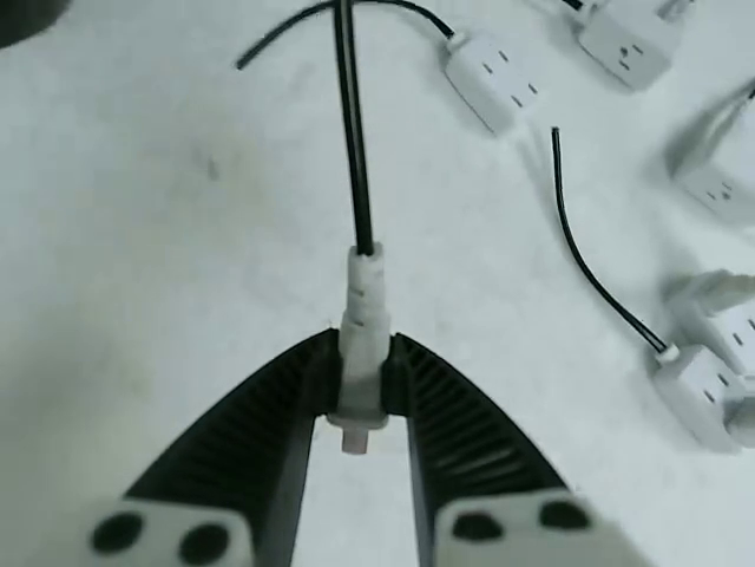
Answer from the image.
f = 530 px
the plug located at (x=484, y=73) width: 0.035m
